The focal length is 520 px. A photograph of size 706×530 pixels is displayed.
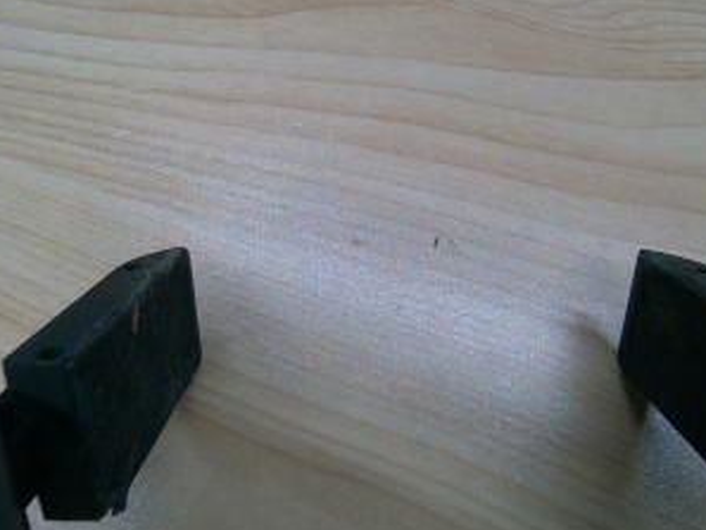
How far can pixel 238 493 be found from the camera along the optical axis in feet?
0.295

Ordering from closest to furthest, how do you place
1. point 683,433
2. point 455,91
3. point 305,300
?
point 683,433 < point 305,300 < point 455,91

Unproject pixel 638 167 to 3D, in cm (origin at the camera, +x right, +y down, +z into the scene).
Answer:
(6.7, -2.3, 11.8)

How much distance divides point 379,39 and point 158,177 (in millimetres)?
69

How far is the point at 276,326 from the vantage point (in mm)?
103

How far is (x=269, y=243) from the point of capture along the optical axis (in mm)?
111

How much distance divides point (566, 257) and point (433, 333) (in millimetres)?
34

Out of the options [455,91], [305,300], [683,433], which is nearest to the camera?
[683,433]

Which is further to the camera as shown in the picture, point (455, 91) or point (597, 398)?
point (455, 91)

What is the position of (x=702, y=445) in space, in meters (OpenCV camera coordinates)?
(0.050, 0.026, 0.072)

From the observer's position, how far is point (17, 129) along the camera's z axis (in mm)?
127

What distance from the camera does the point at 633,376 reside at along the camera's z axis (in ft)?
0.309

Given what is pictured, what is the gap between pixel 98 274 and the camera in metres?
0.109

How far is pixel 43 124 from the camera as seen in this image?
12.7cm

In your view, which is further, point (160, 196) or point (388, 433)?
point (160, 196)

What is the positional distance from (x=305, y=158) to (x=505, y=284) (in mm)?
54

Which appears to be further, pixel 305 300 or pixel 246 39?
pixel 246 39

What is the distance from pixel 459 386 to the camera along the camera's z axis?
3.82 inches

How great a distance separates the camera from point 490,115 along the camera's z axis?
12.6cm

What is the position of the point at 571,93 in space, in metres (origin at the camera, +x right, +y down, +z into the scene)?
(0.056, -0.043, 0.129)

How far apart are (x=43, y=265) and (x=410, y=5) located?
4.51 inches

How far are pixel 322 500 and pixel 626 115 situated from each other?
112mm

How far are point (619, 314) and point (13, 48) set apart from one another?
0.539ft
